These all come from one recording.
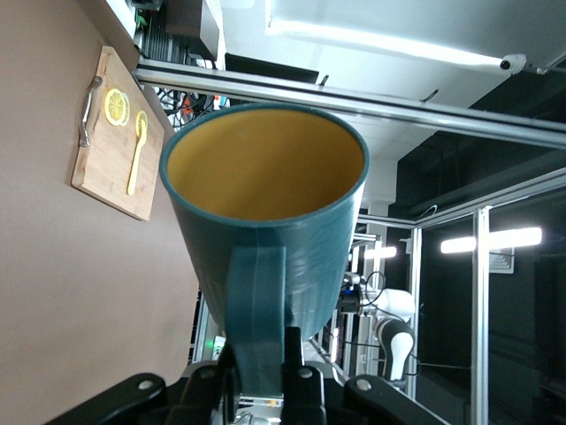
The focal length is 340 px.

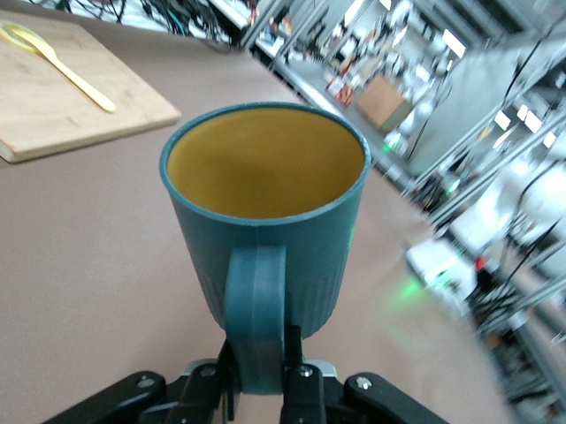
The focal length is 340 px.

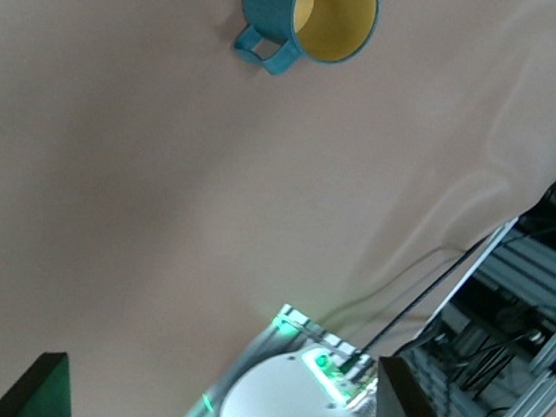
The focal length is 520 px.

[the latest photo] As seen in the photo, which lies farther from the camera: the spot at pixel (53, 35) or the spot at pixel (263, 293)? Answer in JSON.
{"value": "spot at pixel (263, 293)"}
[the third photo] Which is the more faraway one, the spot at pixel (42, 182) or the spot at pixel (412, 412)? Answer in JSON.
{"value": "spot at pixel (42, 182)"}
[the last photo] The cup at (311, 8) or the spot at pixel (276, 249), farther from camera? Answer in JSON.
{"value": "spot at pixel (276, 249)"}
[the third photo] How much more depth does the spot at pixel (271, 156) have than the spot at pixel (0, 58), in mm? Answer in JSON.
{"value_mm": 160}
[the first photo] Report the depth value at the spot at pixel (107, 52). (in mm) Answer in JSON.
{"value_mm": 552}
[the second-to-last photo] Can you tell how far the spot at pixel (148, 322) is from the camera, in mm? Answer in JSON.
{"value_mm": 315}
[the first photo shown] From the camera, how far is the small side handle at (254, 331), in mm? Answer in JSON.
{"value_mm": 96}
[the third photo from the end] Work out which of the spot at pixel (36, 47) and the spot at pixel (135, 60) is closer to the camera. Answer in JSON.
{"value": "spot at pixel (36, 47)"}
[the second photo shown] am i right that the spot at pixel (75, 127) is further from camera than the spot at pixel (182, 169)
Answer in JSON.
{"value": true}
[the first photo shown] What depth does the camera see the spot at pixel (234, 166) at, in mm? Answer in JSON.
{"value_mm": 154}
